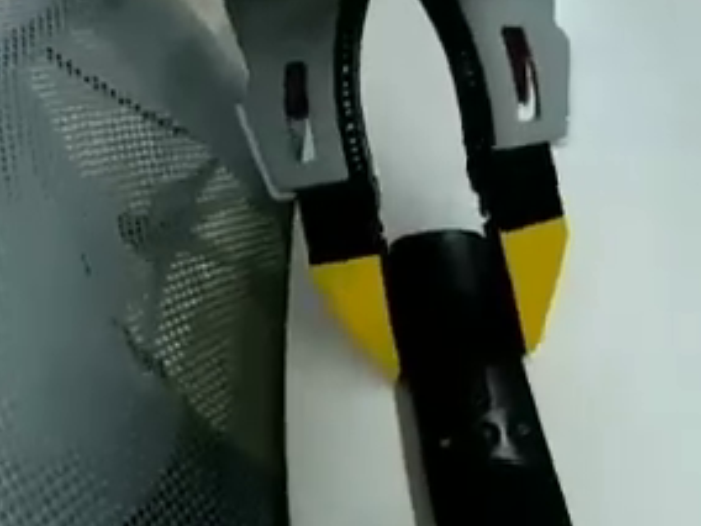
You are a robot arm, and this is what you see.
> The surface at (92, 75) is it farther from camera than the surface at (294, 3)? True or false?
True
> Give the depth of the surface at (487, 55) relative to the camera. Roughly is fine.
Approximately 0.13 m
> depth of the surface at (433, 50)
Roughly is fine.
Approximately 0.33 m
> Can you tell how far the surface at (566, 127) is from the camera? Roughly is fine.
Approximately 0.14 m
